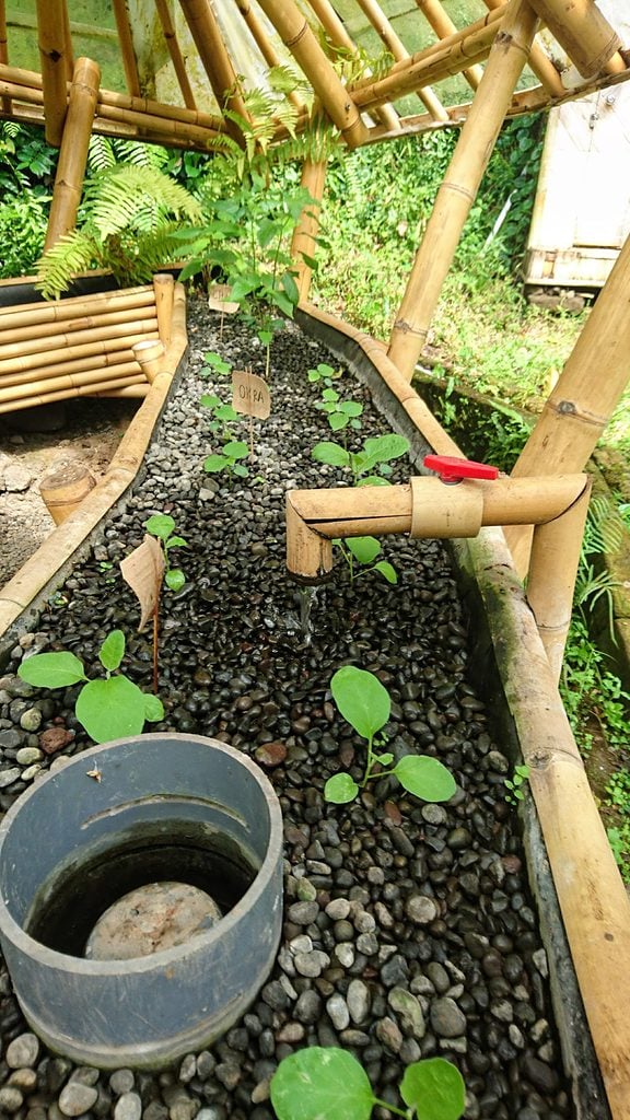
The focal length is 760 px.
What depth does the camera see the stone inside bucket at (151,921) at? Roughly is fine.
Answer:
roughly 0.72 metres
How far is the bamboo spout at (453,521) from where the picture was taken? Roughly is fine.
Answer:
roughly 0.90 metres
Is it the bamboo pole at (556,576) or the green seedling at (98,695) that's closer to the camera?
Answer:
the green seedling
i need the depth for point (422,948)
Roughly is fine.
Answer:
roughly 0.72 metres
Could you check which is nearer to the camera, point (336,928) or point (428,550)?
Answer:
point (336,928)
The bamboo spout at (453,521) to the stone inside bucket at (151,921), how far? Roughly is fine.
Answer:
roughly 0.53 metres
The green seedling at (98,695) and the bamboo pole at (556,576): distance? Roughly is fine.
Answer:
roughly 0.59 metres
What's the distance to point (306,781) from the camera position? Roughly is fine.
Answer:
roughly 0.85 metres
